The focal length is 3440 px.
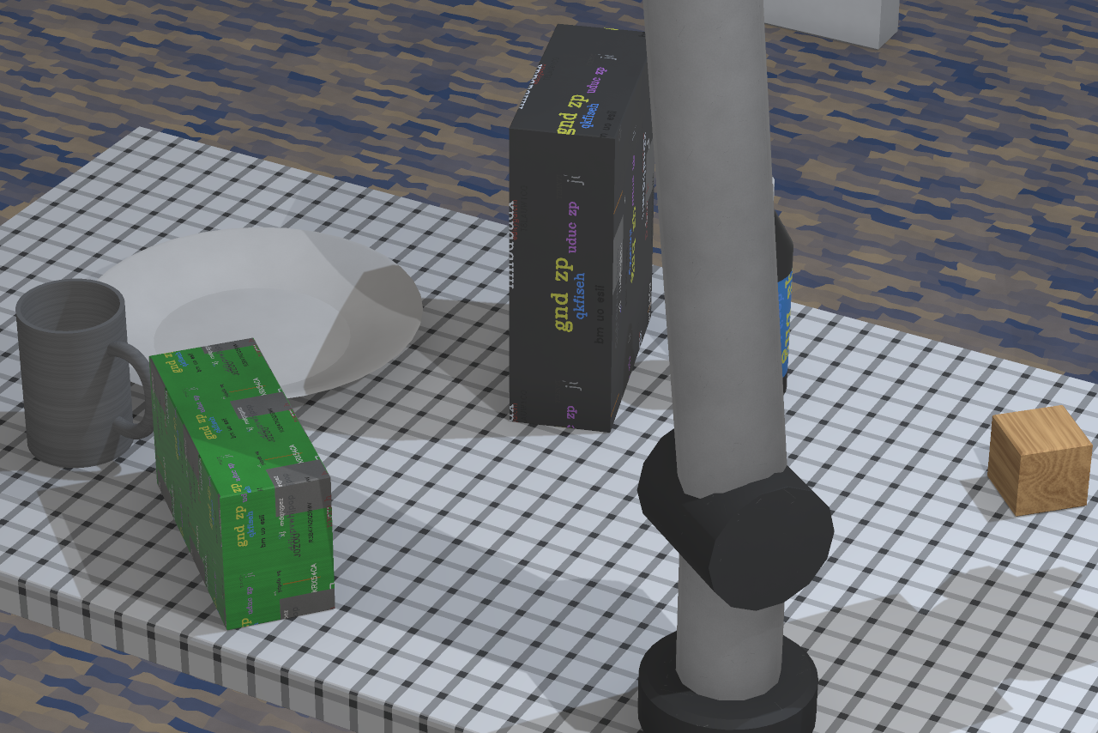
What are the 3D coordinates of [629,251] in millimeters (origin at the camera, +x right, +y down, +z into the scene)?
(51, -73, 2196)

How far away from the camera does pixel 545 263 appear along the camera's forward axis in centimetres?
214.6

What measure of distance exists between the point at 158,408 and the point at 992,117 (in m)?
2.153

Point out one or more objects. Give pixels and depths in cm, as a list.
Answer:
- block [1040,460]: 210.3 cm
- plate [274,299]: 233.6 cm

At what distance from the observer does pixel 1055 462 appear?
210.7 centimetres

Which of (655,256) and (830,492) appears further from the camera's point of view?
(655,256)

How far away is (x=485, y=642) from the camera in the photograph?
2.008 m

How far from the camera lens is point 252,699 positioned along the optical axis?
3.104m

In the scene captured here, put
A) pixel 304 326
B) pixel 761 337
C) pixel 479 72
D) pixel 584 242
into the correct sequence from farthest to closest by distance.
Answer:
pixel 479 72 > pixel 304 326 > pixel 584 242 > pixel 761 337

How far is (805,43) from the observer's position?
425.3cm

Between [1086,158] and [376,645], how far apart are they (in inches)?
85.04

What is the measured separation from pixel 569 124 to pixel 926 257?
1.741m

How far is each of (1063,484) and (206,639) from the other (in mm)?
534

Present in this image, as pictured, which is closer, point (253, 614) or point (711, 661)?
point (711, 661)

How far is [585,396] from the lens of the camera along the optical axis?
2190 mm

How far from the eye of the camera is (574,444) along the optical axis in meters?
2.190

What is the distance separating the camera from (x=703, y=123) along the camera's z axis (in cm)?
170.4

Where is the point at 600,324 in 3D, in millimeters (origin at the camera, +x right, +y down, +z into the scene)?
(32, -27, 2161)
